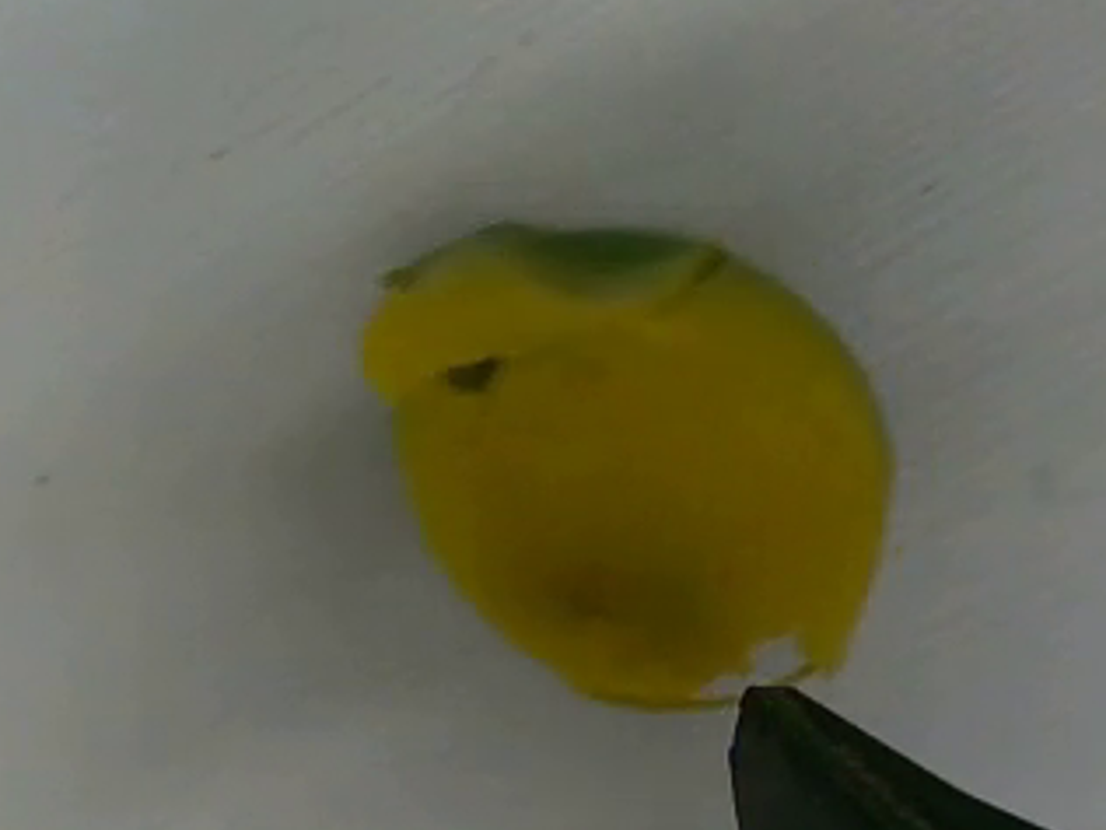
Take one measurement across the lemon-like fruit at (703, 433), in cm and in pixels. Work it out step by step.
Actual size ~ 6.4 cm
Endpoints: (422, 530), (865, 378)
Size in the image = sqrt((865 - 422)**2 + (530 - 378)**2) = 468 px
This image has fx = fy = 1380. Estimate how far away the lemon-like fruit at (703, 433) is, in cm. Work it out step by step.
Distance from the camera = focal length * actual size / size in the image = 1380 * 6.4 / 468 = 18.9 cm
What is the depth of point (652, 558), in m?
0.182
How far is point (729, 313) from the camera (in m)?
0.179
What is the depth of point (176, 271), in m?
0.222
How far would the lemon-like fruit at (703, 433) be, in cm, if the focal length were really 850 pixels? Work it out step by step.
Distance from the camera = focal length * actual size / size in the image = 850 * 6.4 / 468 = 11.6 cm
